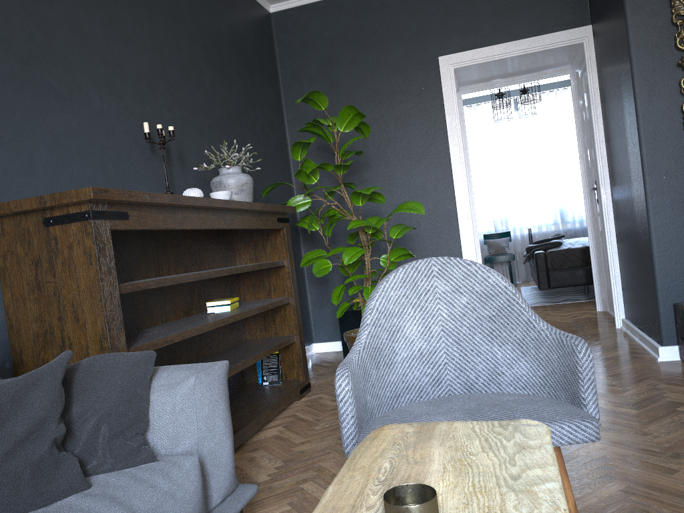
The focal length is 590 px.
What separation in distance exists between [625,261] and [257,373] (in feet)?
8.77

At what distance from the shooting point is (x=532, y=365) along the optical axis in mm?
1634

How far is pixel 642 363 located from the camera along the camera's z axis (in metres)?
3.38

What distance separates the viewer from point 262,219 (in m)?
3.30

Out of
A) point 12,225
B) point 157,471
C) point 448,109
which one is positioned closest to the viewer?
point 157,471

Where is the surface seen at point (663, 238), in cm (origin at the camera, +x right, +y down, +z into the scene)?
(182, -15, 336)

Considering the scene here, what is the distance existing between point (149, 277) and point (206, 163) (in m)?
1.05

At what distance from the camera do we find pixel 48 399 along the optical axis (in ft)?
4.24

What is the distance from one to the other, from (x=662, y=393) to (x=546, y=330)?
5.28 feet

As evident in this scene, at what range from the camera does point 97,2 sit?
2794 millimetres

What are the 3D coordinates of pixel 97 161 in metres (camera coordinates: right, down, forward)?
(-1.10, -0.47, 2.66)

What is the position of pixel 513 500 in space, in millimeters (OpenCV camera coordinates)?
(206, 283, 714)

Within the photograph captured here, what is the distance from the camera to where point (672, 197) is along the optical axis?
334cm

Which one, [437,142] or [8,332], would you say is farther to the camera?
[437,142]

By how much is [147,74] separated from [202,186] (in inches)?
28.2

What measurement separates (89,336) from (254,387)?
1789mm

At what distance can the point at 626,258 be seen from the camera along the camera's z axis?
163 inches

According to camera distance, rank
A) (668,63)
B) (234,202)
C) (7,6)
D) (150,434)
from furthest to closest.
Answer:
(668,63) → (234,202) → (7,6) → (150,434)

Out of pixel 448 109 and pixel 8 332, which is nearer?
pixel 8 332

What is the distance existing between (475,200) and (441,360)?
7720mm

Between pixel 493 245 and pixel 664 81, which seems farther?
pixel 493 245

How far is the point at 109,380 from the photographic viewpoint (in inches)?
58.9

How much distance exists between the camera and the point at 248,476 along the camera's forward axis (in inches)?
94.8
